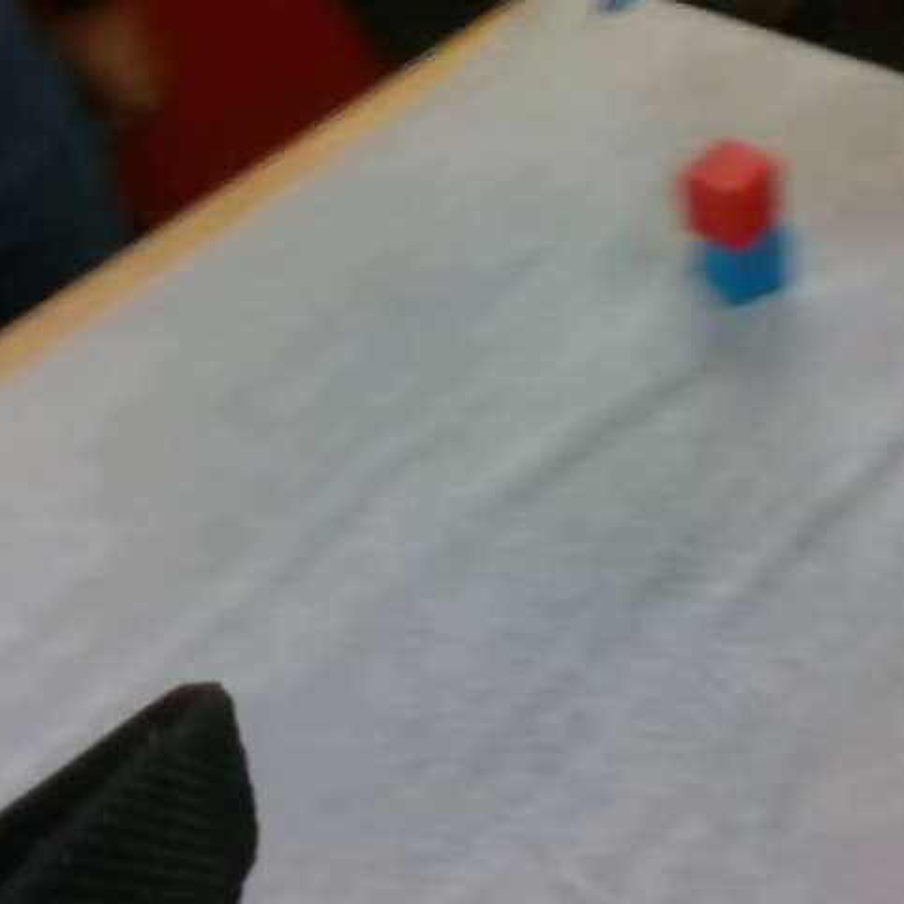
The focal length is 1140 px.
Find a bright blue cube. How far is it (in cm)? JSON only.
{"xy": [746, 274], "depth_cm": 59.8}
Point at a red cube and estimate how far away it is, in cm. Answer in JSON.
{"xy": [729, 187], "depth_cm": 56.0}
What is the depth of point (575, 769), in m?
0.46
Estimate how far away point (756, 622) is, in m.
0.49
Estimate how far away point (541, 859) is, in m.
0.43
